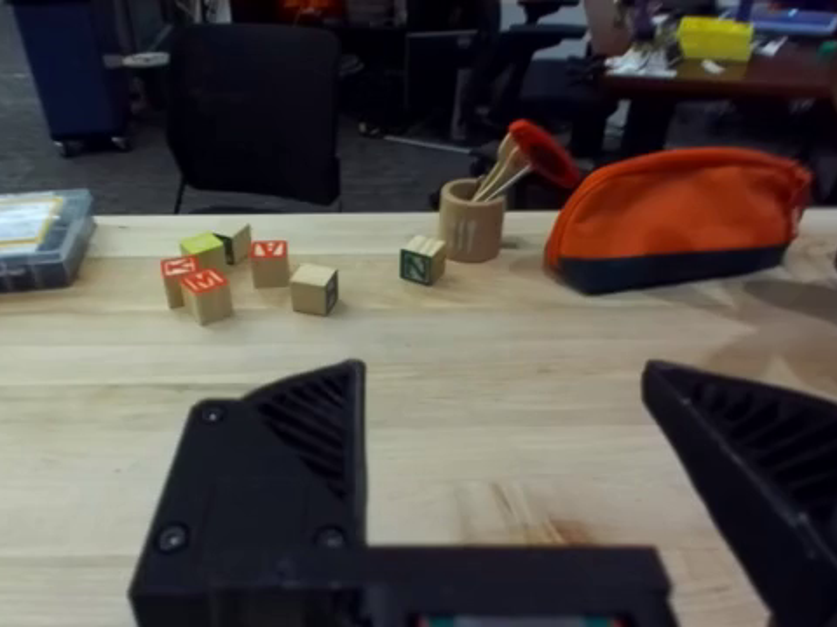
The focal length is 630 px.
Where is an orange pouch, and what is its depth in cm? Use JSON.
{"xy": [679, 213], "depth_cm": 53.4}
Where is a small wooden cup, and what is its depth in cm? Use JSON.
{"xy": [475, 220], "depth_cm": 55.9}
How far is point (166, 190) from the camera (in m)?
2.866
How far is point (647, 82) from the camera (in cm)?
164.0
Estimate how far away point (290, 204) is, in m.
2.153
